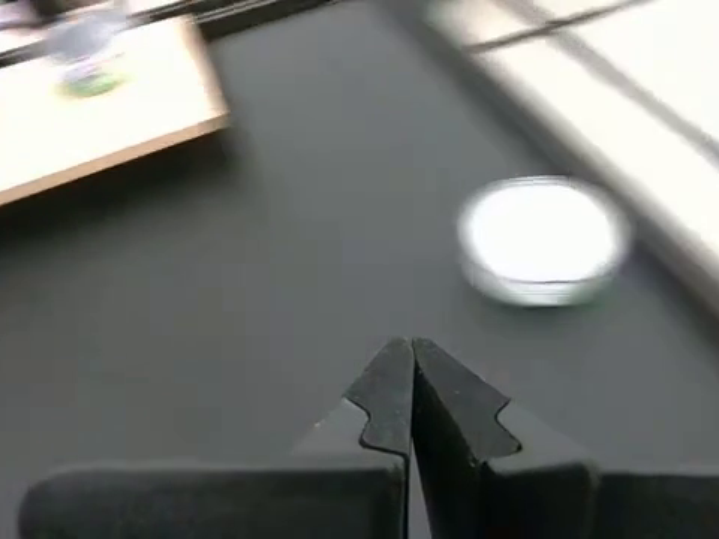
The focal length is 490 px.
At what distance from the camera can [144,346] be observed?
32.3cm

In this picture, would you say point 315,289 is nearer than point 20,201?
Yes

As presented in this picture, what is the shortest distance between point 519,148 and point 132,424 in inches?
13.37

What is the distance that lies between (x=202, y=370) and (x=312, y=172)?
183 millimetres

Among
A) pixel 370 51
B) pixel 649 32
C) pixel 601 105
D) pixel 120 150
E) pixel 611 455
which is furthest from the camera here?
pixel 649 32

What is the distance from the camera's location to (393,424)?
0.215 feet

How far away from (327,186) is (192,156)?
135mm

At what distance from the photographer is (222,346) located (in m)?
0.316

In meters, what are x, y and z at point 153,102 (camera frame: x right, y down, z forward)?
(-0.172, -0.139, 0.408)

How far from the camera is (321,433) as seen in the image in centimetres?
6.4

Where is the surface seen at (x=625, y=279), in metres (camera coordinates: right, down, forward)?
(0.170, 0.006, 0.306)

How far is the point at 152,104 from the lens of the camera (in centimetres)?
40.7

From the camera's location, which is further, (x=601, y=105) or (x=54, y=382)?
(x=601, y=105)

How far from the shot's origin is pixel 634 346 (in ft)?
0.916

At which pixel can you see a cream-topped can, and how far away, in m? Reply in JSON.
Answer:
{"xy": [544, 241], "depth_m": 0.292}

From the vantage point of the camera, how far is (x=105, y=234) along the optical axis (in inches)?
15.38

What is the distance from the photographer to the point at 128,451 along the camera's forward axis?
0.925ft

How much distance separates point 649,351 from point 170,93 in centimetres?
40.5
